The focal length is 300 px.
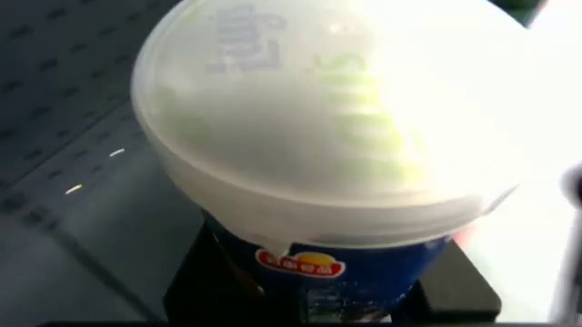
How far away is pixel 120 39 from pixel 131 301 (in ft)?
0.707

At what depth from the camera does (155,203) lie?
0.899 ft

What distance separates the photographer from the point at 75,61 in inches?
9.26

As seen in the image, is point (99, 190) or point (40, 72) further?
point (99, 190)

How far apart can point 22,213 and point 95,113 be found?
100mm

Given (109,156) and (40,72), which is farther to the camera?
(109,156)

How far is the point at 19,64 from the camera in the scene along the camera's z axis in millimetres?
206

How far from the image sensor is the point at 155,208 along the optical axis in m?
0.271

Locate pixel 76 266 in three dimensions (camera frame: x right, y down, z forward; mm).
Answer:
(-174, 78, 243)

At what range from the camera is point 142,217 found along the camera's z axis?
0.266m

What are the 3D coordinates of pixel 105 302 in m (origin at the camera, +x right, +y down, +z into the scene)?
(-0.141, 0.099, 0.227)

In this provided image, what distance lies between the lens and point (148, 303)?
0.225m

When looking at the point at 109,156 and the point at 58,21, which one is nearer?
the point at 58,21

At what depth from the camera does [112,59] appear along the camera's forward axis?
0.259 meters

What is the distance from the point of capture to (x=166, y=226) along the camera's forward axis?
26.1cm

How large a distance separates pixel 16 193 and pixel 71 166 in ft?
0.135

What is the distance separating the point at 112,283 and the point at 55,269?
5.3 centimetres

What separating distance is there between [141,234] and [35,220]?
0.091 meters

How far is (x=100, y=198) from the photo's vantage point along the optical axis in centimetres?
27.8

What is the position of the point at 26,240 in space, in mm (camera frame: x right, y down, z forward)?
(-224, 59, 254)

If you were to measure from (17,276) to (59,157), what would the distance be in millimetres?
99
